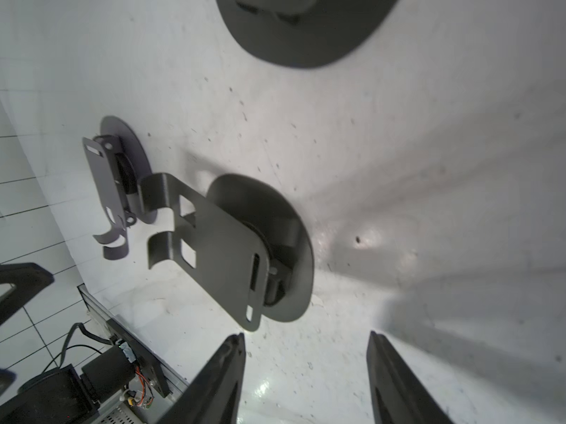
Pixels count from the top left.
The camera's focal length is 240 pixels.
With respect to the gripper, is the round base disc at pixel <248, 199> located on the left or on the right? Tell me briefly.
The round base disc at pixel <248, 199> lies to the gripper's left.
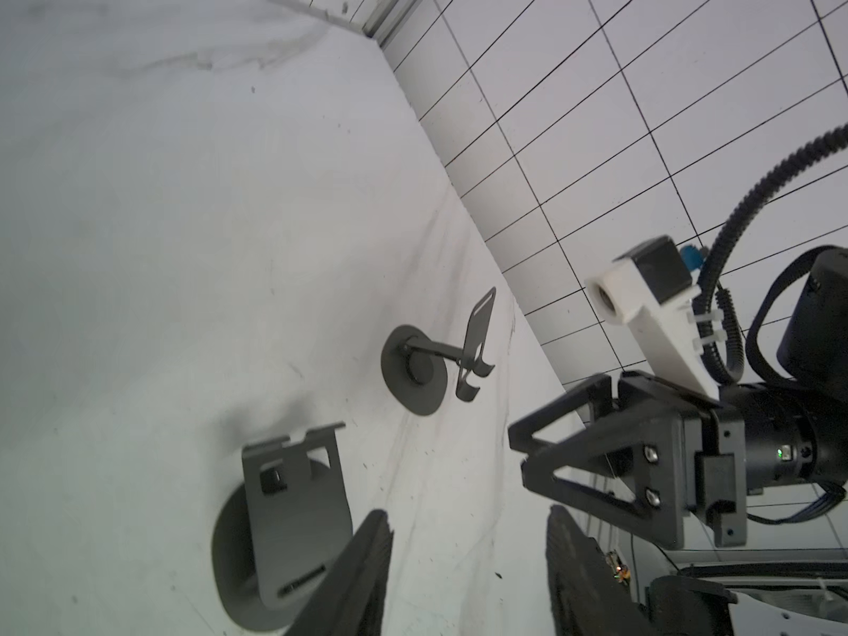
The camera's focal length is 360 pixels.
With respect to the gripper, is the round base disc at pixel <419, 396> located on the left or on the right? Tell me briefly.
The round base disc at pixel <419, 396> lies to the gripper's left.
